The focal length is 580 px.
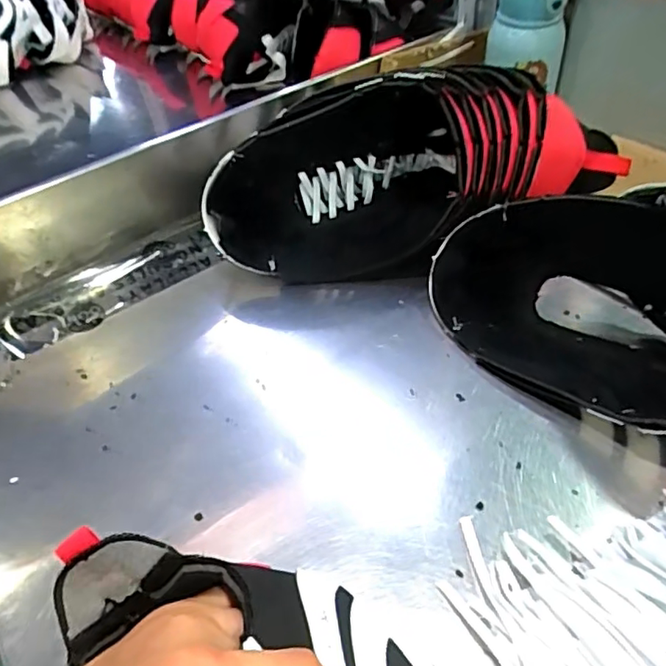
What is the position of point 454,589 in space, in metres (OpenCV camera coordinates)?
(0.066, 0.140, 0.314)

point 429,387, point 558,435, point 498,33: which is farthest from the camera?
point 498,33

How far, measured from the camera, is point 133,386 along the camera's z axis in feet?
1.476

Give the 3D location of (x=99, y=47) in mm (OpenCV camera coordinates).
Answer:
(-497, -608, 1225)

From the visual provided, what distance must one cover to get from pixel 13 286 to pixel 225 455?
263mm

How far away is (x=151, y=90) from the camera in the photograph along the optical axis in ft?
3.768

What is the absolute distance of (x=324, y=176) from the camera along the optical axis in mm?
537

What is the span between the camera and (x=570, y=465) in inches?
14.52

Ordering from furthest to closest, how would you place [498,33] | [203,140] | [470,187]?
[498,33]
[203,140]
[470,187]

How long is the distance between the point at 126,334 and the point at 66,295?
8.1 cm

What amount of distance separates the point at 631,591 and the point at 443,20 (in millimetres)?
660

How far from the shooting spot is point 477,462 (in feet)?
1.237

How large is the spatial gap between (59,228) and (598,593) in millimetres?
490

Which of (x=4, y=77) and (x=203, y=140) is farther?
(x=4, y=77)

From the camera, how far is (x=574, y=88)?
0.682m

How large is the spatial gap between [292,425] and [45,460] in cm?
17.6

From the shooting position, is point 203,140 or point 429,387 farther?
point 203,140

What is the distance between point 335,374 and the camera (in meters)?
0.448

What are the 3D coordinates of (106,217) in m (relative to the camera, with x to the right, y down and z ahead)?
(-0.214, -0.109, 0.543)

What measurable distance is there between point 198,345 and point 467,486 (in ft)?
0.808

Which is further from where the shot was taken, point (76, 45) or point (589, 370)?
point (76, 45)

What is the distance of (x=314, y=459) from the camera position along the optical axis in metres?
0.395

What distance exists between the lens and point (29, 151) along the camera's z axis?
1149mm
